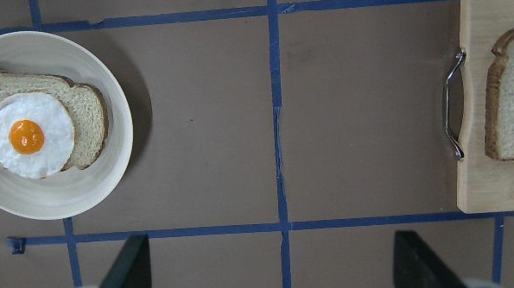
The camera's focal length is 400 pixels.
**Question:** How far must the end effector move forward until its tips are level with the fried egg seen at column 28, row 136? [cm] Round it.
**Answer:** The fried egg seen at column 28, row 136 is 25 cm ahead.

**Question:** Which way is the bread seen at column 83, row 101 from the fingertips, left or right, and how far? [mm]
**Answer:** Probably 173 mm left.

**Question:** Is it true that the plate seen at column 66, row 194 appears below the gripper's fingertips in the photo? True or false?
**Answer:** False.

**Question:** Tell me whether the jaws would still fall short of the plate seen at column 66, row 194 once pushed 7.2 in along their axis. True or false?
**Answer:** true

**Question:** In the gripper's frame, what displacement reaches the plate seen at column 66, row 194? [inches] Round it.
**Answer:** Shift 8 in left, 3 in down and 11 in forward.

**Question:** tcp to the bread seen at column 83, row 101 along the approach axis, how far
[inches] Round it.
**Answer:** Close to 10 in.

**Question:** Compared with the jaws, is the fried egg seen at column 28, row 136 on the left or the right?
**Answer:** Left.

